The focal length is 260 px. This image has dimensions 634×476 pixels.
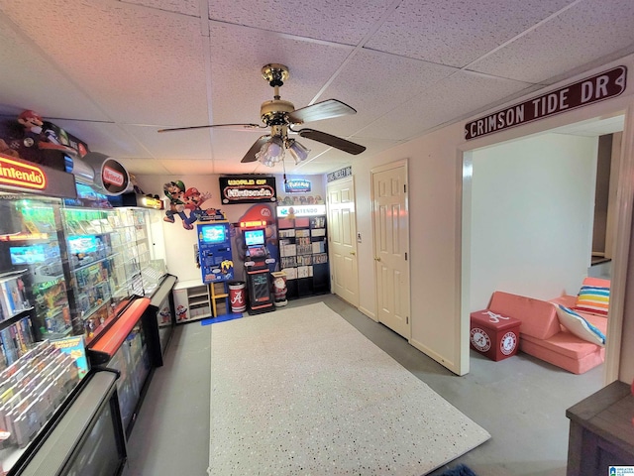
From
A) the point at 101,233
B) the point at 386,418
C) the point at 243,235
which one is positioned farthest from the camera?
the point at 243,235

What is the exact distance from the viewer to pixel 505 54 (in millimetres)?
1293

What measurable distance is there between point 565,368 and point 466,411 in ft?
4.33

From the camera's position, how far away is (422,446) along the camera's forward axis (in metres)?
1.83

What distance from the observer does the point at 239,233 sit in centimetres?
473

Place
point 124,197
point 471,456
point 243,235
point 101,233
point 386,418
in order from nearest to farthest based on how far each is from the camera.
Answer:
point 471,456, point 386,418, point 101,233, point 124,197, point 243,235

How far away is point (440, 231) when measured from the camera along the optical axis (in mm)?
2652

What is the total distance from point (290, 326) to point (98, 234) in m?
2.51

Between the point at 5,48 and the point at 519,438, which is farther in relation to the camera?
the point at 519,438

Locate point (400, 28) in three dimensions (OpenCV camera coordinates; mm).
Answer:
(338, -846, 1062)

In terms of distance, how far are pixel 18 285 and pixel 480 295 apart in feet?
13.2

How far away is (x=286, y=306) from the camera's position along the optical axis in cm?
465

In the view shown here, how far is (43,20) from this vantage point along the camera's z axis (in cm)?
92

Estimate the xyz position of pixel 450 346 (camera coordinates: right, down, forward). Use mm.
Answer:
(1351, 1100, 2666)

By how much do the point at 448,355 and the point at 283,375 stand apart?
1701 mm

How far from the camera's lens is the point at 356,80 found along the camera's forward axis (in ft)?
4.87

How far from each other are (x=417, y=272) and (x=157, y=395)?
2.96 meters

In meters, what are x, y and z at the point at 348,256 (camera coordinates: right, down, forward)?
(0.55, 0.32, 4.64)

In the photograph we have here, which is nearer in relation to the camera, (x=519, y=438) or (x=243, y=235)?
(x=519, y=438)

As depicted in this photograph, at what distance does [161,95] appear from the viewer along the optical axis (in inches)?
61.2

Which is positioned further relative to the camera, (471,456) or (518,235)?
(518,235)

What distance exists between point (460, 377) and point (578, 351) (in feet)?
3.71

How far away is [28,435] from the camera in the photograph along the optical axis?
119 centimetres
